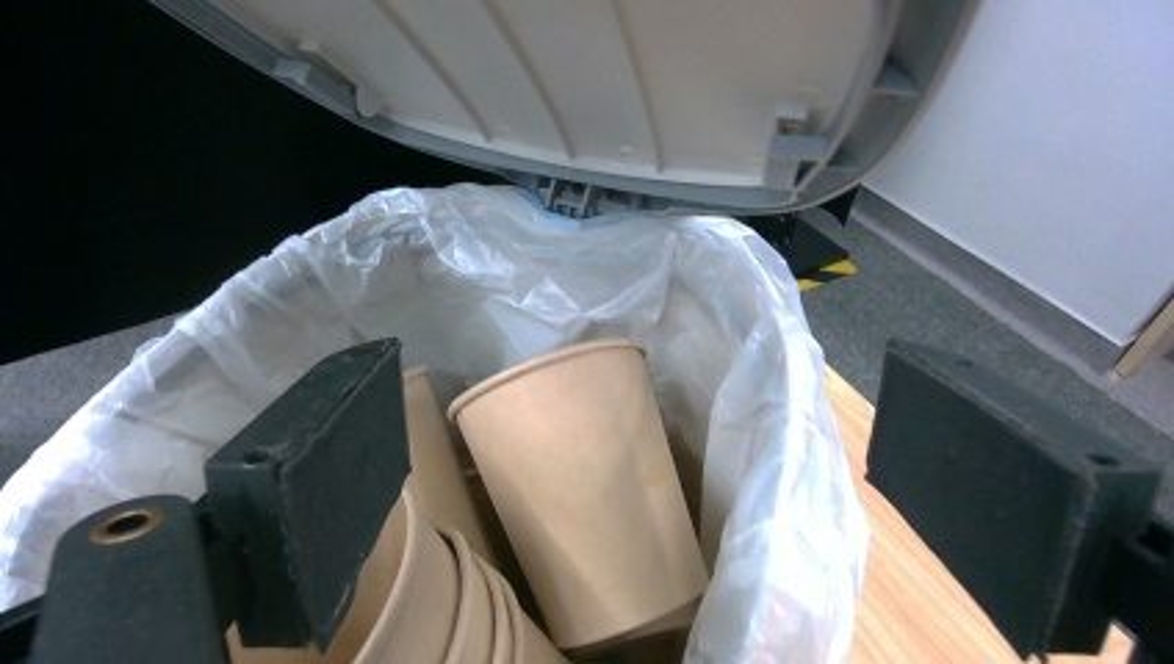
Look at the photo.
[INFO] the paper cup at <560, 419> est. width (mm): 56
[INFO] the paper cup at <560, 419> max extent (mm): 81
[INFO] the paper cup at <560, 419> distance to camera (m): 0.182
